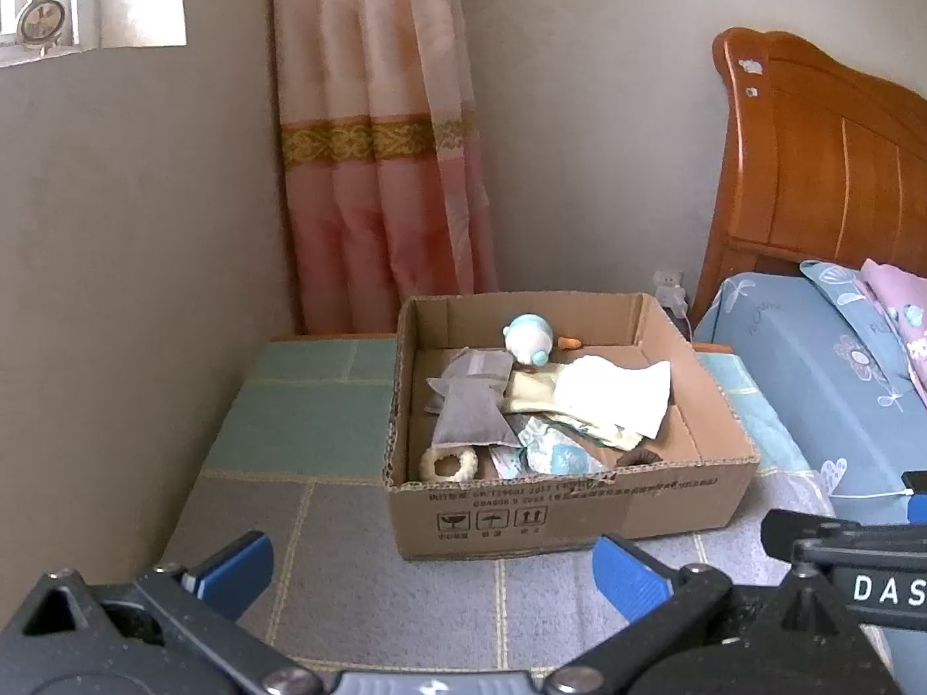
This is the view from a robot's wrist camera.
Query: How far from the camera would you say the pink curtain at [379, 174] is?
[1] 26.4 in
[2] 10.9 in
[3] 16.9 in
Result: [1]
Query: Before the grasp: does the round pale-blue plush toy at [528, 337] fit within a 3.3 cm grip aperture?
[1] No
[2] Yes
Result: [1]
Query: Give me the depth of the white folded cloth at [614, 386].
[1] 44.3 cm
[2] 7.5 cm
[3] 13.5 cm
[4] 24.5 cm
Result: [1]
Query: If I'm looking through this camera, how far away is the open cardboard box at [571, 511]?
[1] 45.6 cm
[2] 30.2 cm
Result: [2]
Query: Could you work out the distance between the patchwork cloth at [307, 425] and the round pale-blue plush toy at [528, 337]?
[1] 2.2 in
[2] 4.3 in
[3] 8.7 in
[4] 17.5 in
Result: [3]
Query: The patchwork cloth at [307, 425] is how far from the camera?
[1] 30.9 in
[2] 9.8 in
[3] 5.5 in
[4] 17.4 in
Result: [4]
